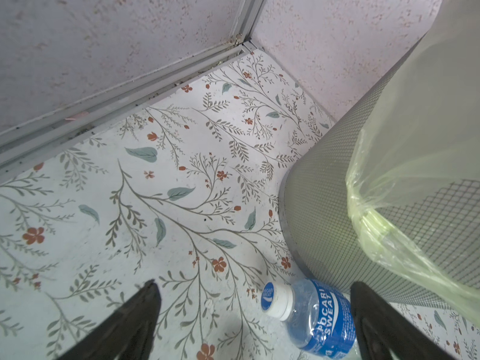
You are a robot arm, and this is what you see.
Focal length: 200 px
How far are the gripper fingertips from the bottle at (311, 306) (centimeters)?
12.9 centimeters
